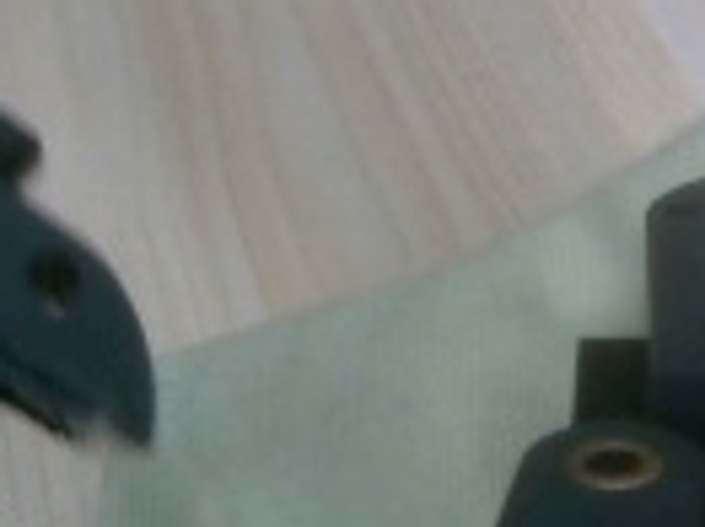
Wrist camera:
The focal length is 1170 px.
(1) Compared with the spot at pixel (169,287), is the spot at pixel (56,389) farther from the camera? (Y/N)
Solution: N
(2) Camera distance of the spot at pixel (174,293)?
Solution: about 166 millimetres
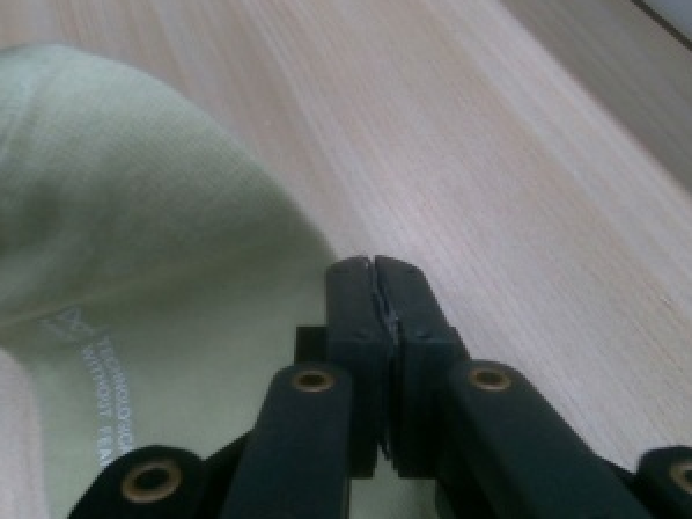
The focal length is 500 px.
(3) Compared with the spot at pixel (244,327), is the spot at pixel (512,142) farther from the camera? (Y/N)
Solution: Y
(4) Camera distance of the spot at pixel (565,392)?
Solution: about 108 millimetres
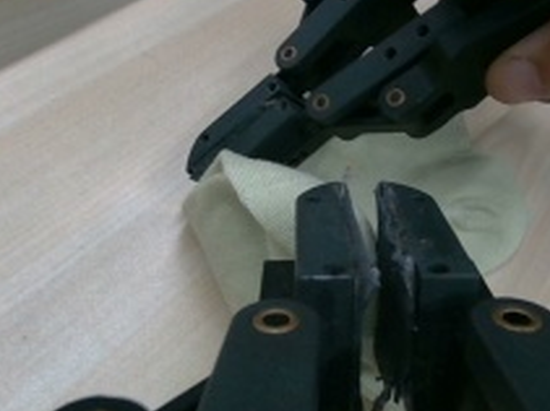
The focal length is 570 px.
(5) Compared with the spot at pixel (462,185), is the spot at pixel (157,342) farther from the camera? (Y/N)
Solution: N
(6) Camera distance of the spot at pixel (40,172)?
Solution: about 186 millimetres
